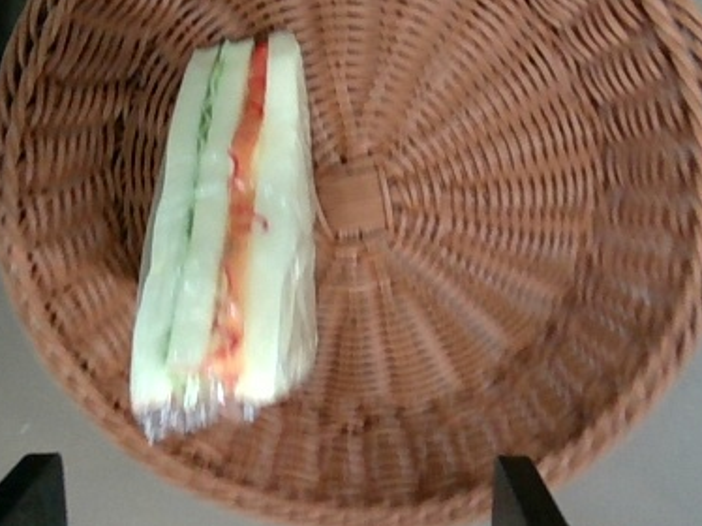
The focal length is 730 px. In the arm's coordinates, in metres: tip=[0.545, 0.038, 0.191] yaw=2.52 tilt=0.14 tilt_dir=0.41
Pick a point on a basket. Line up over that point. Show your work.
Basket: pixel (524, 108)
Spot straight below the gripper: (337, 241)
Gap right in the picture ~ 0.079 m
Gap up in the picture ~ 0.059 m
Picture right, in the arm's axes = (cos(yaw), sin(yaw)) = (cos(2.52), sin(2.52)) = (-0.813, 0.582)
Picture up, in the arm's axes = (-sin(yaw), cos(yaw)) = (-0.582, -0.813)
Move = gap right * picture right + gap up * picture up = 0.079 * (-0.813, 0.582) + 0.059 * (-0.582, -0.813) = (-0.099, -0.002) m
Target = tip + move = (0.545, 0.038) + (-0.099, -0.002) = (0.446, 0.036) m
Distance to move = sqrt((-0.099)**2 + (-0.002)**2) = 0.099 m
Already lined up (within 0.02 m)? 0.099 >= 0.02, so no
